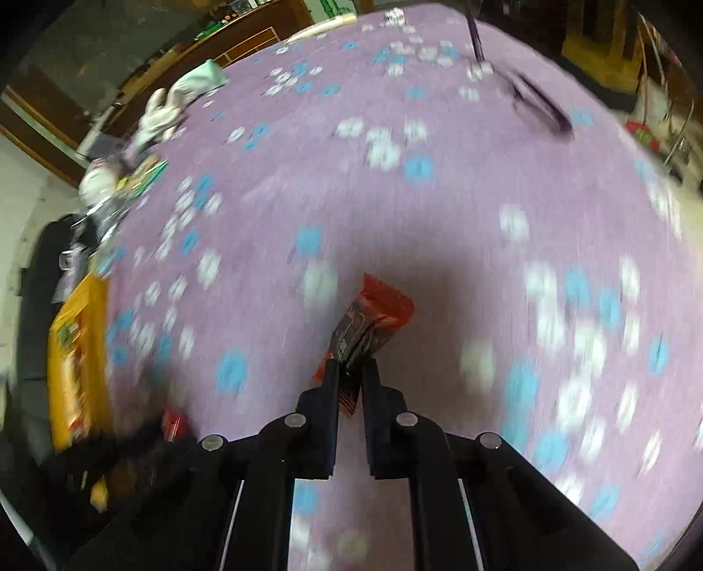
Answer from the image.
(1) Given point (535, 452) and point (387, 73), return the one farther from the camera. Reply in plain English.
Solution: The more distant is point (387, 73).
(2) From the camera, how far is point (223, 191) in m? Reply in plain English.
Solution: It's about 0.216 m away.
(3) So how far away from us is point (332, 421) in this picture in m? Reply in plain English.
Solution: About 0.079 m from the camera.
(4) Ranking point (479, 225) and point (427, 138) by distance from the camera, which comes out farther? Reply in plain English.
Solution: Point (427, 138), it's more distant.
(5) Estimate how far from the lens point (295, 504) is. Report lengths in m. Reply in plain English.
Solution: About 0.119 m from the camera.
